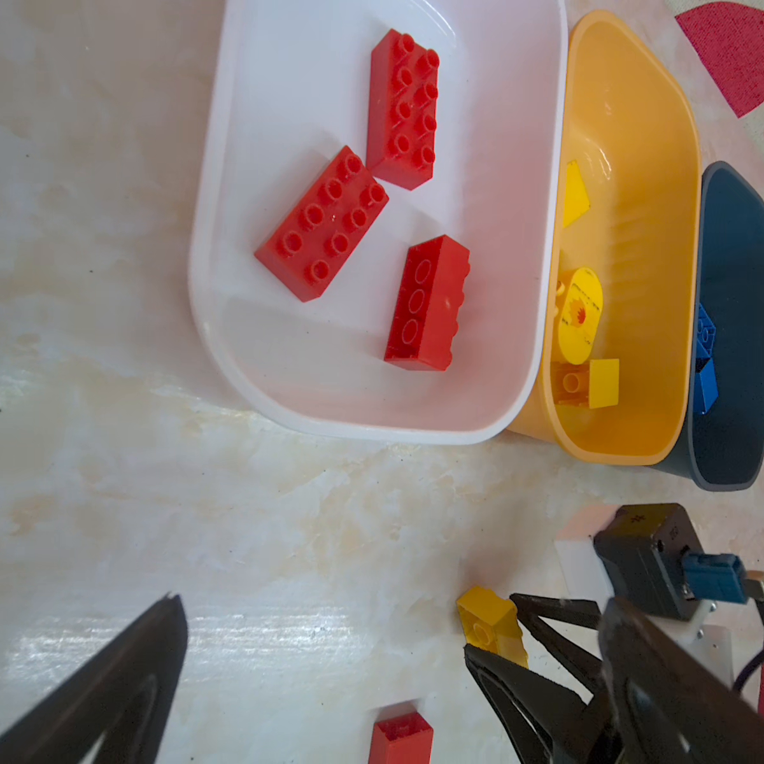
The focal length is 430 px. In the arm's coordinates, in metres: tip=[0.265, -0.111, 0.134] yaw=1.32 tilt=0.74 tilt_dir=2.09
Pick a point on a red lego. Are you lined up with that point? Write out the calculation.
Red lego: pixel (305, 253)
Going straight down, the gripper lands at: (239, 497)
Gap right in the image ≈ 0.022 m
Gap up in the image ≈ 0.105 m
Image right, in the arm's axes = (cos(yaw), sin(yaw)) = (cos(1.32), sin(1.32)) = (0.248, 0.969)
Image up, in the arm's axes = (-sin(yaw), cos(yaw)) = (-0.969, 0.248)
Move = gap right · image right + gap up · image up = 0.022 · (0.248, 0.969) + 0.105 · (-0.969, 0.248) = (-0.096, 0.047) m
Goal = tip + move = (0.265, -0.111) + (-0.096, 0.047) = (0.169, -0.064) m
Distance to move = √((-0.096)² + 0.047²) = 0.107 m
Lined up (within 0.02 m)? 0.107 ≥ 0.02, so no
